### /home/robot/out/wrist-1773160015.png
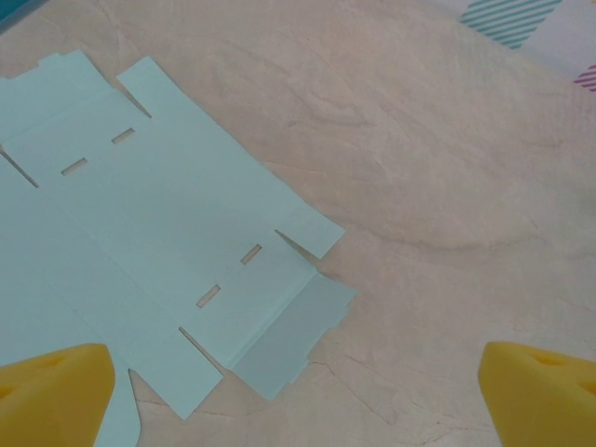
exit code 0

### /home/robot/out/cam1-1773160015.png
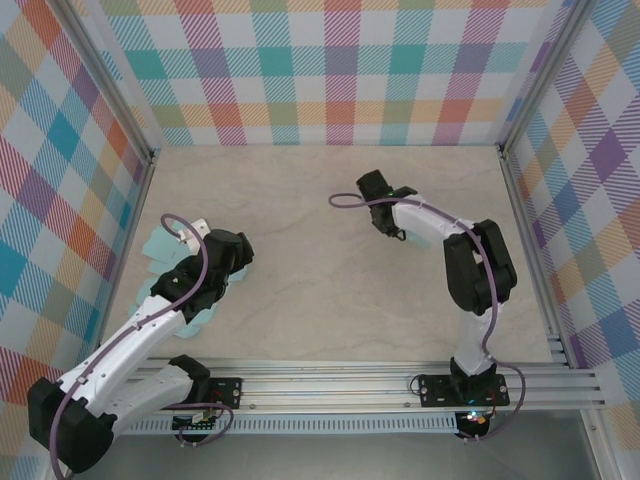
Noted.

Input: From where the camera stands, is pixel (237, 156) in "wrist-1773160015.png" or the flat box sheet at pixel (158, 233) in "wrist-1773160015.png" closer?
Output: flat box sheet at pixel (158, 233) in "wrist-1773160015.png"
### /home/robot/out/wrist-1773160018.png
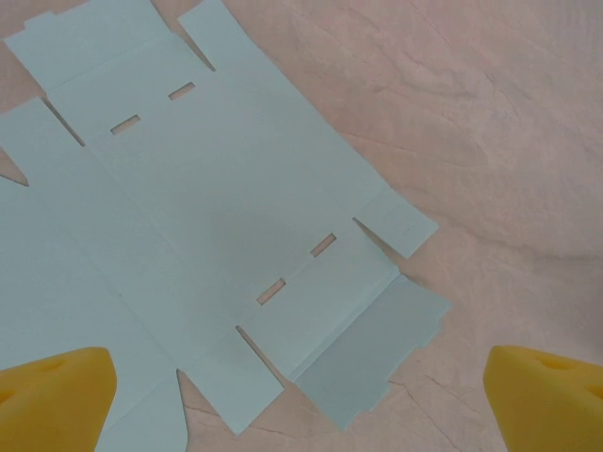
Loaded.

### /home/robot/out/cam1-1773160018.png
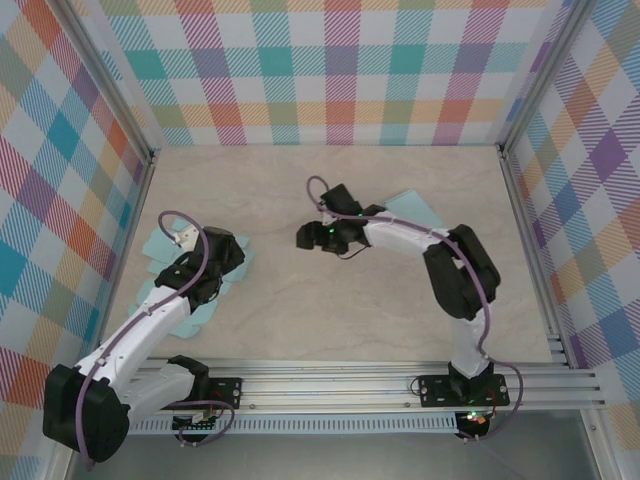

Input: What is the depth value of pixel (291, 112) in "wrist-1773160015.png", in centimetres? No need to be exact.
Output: 35
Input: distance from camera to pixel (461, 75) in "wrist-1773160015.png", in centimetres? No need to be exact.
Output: 43
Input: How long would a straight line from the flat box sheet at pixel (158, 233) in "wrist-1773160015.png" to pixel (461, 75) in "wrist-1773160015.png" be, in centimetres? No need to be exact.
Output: 39
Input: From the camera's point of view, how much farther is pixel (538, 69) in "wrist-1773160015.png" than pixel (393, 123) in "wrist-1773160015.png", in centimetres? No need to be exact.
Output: 10
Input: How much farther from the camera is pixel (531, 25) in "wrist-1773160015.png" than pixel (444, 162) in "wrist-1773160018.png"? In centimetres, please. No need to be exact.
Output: 18
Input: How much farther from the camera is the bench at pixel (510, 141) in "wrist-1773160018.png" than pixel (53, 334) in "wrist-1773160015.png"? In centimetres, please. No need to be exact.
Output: 6
